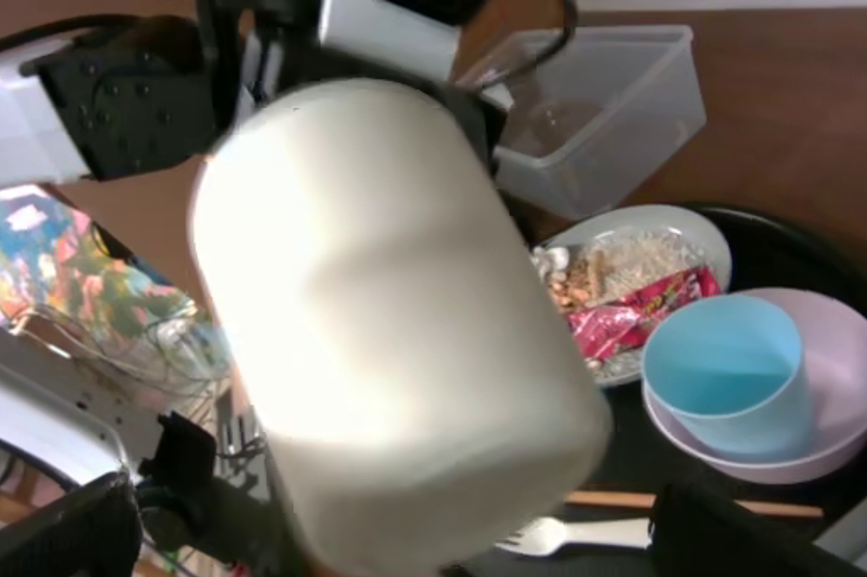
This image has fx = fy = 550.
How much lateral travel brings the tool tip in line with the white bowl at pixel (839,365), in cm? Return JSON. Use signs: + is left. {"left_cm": -24.9}
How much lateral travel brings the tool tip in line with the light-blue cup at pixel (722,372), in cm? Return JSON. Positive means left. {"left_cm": -18.4}
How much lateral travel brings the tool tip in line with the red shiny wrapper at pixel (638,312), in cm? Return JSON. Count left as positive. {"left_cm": -17.8}
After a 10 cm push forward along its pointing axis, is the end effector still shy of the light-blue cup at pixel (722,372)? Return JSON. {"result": true}
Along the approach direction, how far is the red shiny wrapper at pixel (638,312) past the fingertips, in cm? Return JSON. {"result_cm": 29.6}
